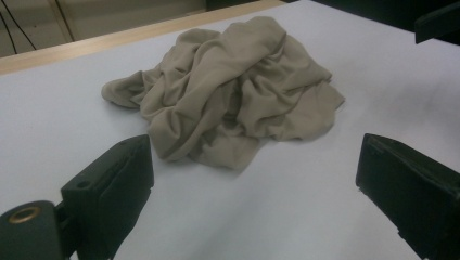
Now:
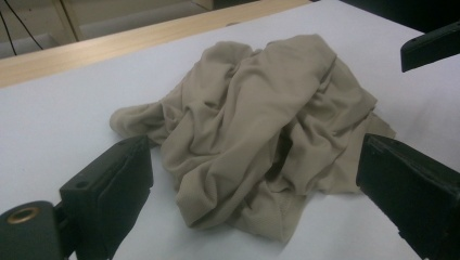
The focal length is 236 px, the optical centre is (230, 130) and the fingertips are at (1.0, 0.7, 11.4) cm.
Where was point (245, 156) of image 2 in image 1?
[200, 97]
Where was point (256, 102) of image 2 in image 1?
[212, 61]
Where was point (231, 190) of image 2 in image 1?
[192, 127]
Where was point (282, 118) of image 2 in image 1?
[231, 71]
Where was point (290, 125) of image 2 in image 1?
[241, 81]
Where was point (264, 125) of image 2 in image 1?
[215, 75]
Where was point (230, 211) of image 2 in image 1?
[192, 144]
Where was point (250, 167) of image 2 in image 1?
[205, 107]
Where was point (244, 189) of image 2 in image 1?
[202, 126]
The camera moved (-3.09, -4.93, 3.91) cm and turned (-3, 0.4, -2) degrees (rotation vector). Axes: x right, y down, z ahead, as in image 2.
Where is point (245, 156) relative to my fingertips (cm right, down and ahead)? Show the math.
Match in image 1: (200, 97)
Lens distortion: small
Without the rotation = (200, 97) rotated by (3, -0.4, 2) degrees = (199, 83)
Disparity in y = 83 - 156 = -73 px
Pixels from centre = 83 - 130 = -47 px
Depth = (focal length * move down - pixels from centre * move ahead) / disparity = (236 * (-4.93) - (-47) * 3.91) / (-73) = (-1163.48 - (-183.77)) / (-73) = -979.71 / (-73) = 13.4 cm
Right of the camera = (x - centre x) * depth / focal length = (245 - 230) * 13.4 / 236 = 0.9 cm
Down from the camera = (y - centre y) * depth / focal length = (156 - 130) * 13.4 / 236 = 1.5 cm
From the fingertips = (right, down, depth) - fingertips = (0.9, 1.5, 13.4) - (1.0, 0.7, 11.4) = (-0.1, 0.8, 2.0) cm
Between the fingers? no
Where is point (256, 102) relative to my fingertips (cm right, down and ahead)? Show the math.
Match in image 1: (212, 61)
Lens distortion: small
Without the rotation = (212, 61) rotated by (3, -0.4, 2) degrees = (213, 47)
Disparity in y = 47 - 102 = -55 px
Pixels from centre = 47 - 130 = -83 px
Depth = (focal length * move down - pixels from centre * move ahead) / disparity = (236 * (-4.93) - (-83) * 3.91) / (-55) = (-1163.48 - (-324.53)) / (-55) = -838.95 / (-55) = 15.3 cm
Right of the camera = (x - centre x) * depth / focal length = (256 - 230) * 15.3 / 236 = 1.7 cm
Down from the camera = (y - centre y) * depth / focal length = (102 - 130) * 15.3 / 236 = -1.8 cm
From the fingertips = (right, down, depth) - fingertips = (1.7, -1.8, 15.3) - (1.0, 0.7, 11.4) = (0.7, -2.5, 3.9) cm
Between the fingers? no
